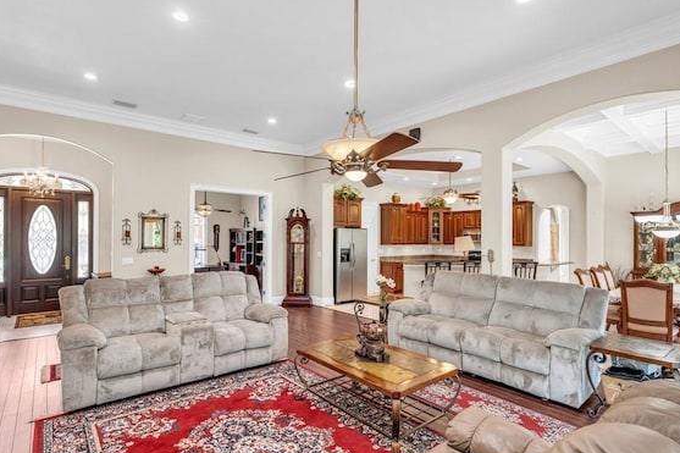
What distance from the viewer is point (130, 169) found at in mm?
6113

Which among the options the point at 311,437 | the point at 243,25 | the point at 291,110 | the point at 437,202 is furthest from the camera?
the point at 437,202

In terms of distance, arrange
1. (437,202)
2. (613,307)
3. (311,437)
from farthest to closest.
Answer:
(437,202)
(613,307)
(311,437)

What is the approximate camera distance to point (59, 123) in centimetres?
552

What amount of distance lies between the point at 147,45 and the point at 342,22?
2.05 meters

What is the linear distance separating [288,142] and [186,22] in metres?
4.24

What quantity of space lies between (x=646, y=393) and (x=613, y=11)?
132 inches

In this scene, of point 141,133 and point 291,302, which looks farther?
point 291,302

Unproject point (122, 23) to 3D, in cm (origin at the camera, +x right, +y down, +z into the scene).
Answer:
(-199, -185, 355)

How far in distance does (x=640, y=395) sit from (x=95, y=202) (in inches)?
351

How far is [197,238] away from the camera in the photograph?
35.2 ft

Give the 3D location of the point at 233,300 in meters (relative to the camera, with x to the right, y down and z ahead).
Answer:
(-1.30, 0.92, 4.64)

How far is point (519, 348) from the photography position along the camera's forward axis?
11.2 ft

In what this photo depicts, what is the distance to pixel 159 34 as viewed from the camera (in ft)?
12.2

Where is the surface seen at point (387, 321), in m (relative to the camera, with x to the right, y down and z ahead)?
(0.61, 1.22, 4.77)

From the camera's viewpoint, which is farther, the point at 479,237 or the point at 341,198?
the point at 479,237

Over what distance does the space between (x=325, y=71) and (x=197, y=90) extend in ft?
6.13

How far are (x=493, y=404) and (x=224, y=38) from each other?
4.24 metres

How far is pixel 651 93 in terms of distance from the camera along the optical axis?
3.55m

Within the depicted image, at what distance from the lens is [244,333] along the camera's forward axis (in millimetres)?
4039

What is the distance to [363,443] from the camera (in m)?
2.63

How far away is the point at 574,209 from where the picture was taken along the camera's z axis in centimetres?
851

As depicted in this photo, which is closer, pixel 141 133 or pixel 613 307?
pixel 613 307
